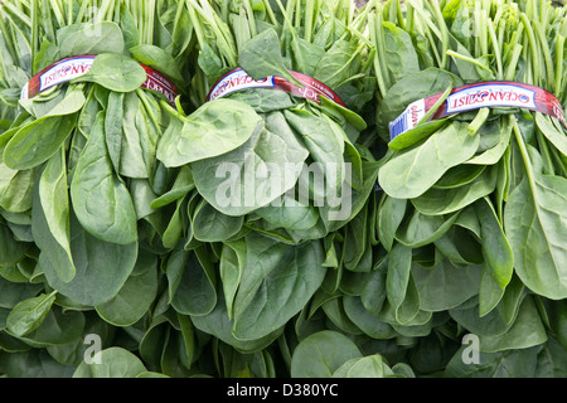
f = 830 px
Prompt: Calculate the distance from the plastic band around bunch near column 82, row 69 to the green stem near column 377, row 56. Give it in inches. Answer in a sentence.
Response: From the plastic band around bunch near column 82, row 69 to the green stem near column 377, row 56 it is 7 inches.

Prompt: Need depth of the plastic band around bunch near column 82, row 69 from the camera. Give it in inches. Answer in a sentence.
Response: The camera depth at the plastic band around bunch near column 82, row 69 is 20 inches.

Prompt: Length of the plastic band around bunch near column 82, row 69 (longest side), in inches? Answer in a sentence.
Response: The physical length of the plastic band around bunch near column 82, row 69 comes to roughly 3 inches.

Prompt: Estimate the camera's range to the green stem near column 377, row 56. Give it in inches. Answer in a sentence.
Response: Seen from the camera, the green stem near column 377, row 56 lies at a depth of 21 inches.

